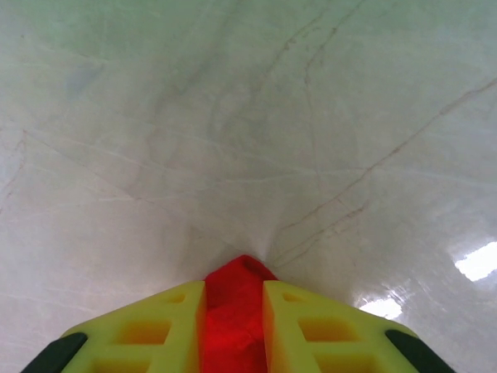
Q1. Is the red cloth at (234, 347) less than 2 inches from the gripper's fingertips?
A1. Yes

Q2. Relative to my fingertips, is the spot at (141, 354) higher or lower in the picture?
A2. Lower

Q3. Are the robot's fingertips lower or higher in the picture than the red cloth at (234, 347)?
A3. Higher

